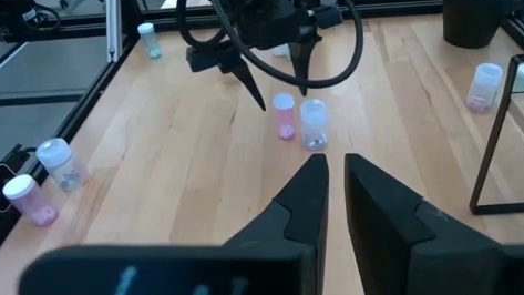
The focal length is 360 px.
The gripper needs to line up with the small pink medicine bottle seen at (24, 194); what side-to-side move does that take? Report lengths in centimeters.

Around 30.1 centimetres left.

Please estimate how far the small pink medicine bottle seen at (24, 194) lies ahead of the gripper tips along its pointing axis. Report lengths in centimeters.

About 21.8 centimetres, forward only.

Operator here: in the gripper camera, should I jog up or down to aim at the small pink medicine bottle seen at (24, 194)?

Down, toward the small pink medicine bottle seen at (24, 194).

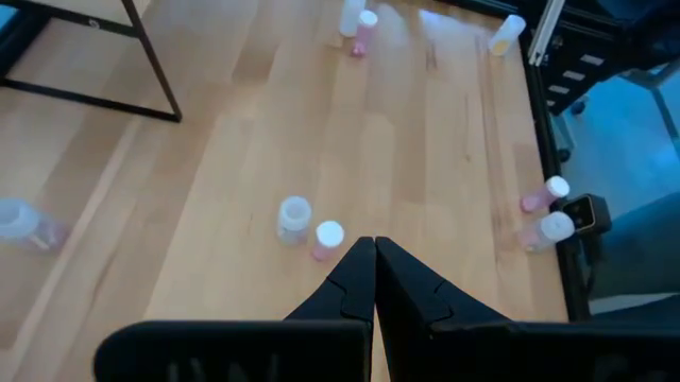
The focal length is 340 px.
The gripper needs to line up with the bottle seen at (550, 228); what side-to-side move does that take? Report lengths in centimeters.

Around 23.4 centimetres right.

Please estimate how far the bottle seen at (550, 228) lies ahead of the gripper tips along its pointing axis. Report lengths in centimeters.

About 26.8 centimetres, forward only.

